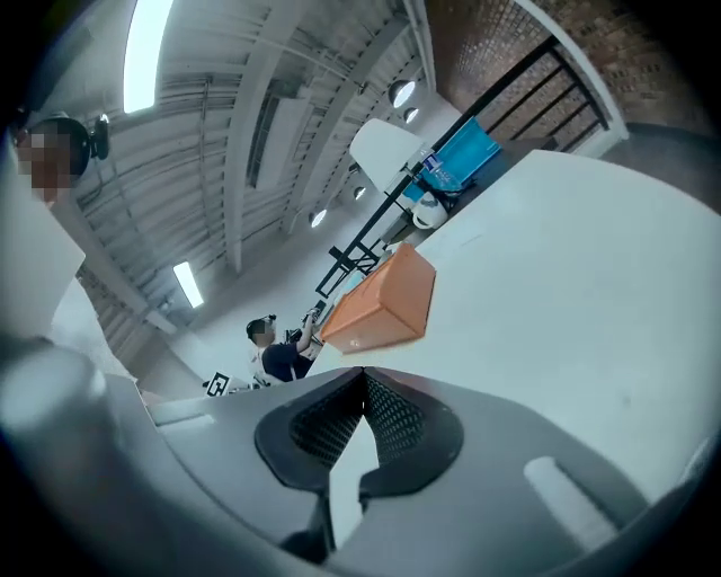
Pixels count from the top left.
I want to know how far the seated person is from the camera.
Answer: 46.8in
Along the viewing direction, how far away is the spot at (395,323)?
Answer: 8.2in
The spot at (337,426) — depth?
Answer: 3.0in
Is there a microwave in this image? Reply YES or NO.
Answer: NO
